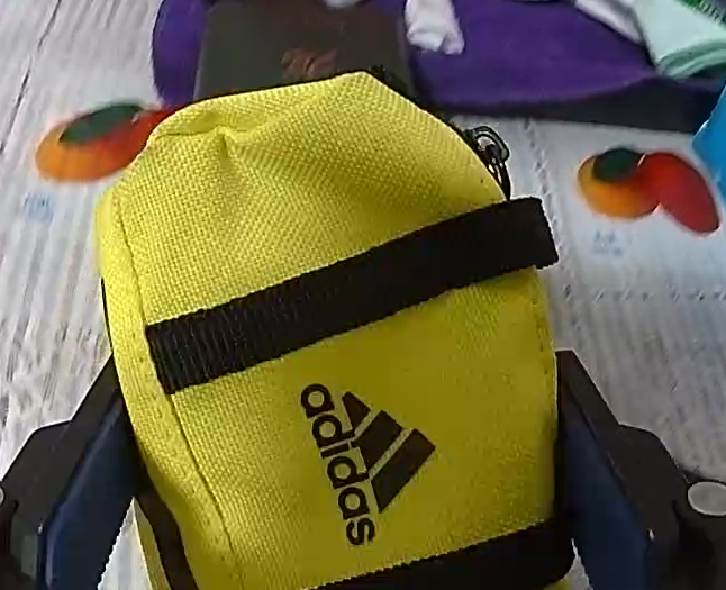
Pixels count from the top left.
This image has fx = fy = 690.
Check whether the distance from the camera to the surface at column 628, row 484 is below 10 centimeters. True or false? true
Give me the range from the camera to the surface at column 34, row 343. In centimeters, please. approximately 23 centimeters
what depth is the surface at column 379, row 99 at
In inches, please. approximately 4 inches
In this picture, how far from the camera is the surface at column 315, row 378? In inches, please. approximately 4 inches
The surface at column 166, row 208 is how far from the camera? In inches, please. approximately 4 inches
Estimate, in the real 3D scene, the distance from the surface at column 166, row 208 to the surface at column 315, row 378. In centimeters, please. approximately 3 centimeters
